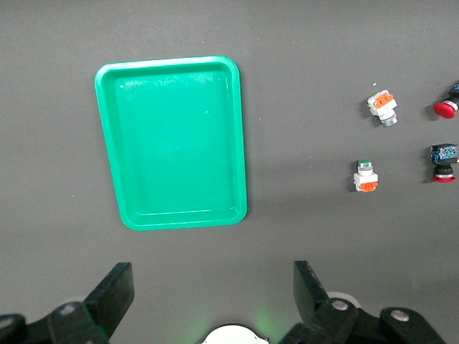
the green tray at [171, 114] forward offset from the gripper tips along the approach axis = 15.5 in
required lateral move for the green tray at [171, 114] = Left
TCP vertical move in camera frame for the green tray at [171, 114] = Up
